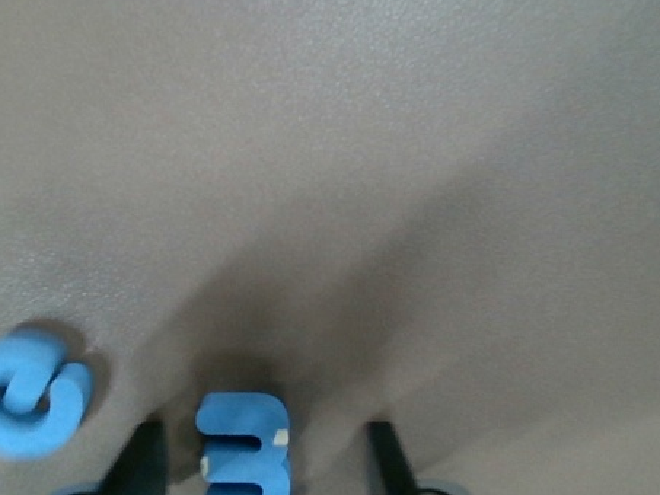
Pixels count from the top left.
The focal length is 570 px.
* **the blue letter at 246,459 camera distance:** 5.8 inches.
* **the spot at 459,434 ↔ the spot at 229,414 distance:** 2.5 inches.
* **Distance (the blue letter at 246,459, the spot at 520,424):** 2.9 inches.
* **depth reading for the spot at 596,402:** 6.1 inches.
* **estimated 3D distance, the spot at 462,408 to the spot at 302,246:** 2.4 inches.
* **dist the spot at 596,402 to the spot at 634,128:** 2.8 inches.
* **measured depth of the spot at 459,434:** 6.1 inches.
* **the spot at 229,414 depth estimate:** 5.7 inches.
